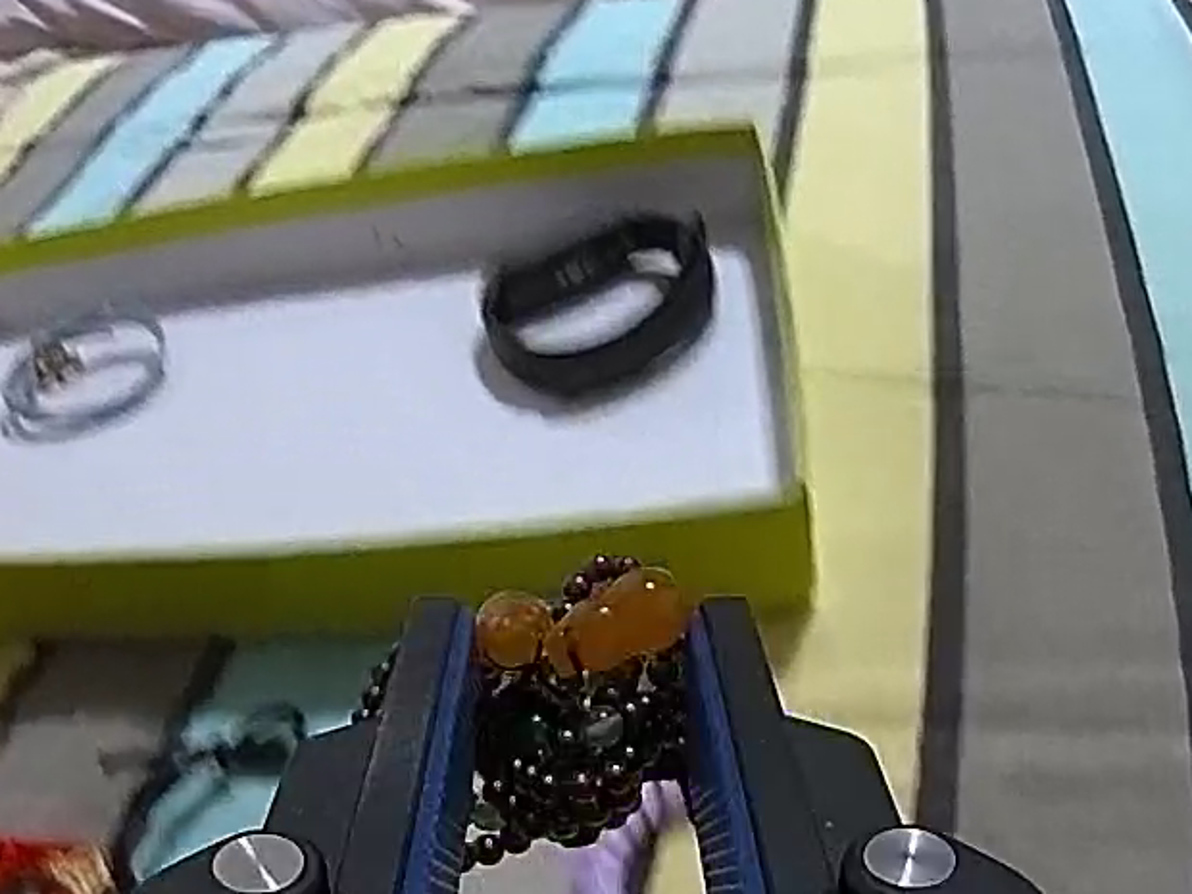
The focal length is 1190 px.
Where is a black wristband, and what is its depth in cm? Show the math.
Pixel: (529, 285)
Opposite edges: (493, 354), (713, 267)
Size in pixels = √((713 − 493)² + (354 − 267)²) = 237 px
Real size ≈ 6.1 cm
Distance = focal length × real size / size in pixels = 1190 × 6.1 / 237 = 30.6 cm
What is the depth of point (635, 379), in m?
0.299
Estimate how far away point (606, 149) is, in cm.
34.0
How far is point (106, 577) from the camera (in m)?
0.241
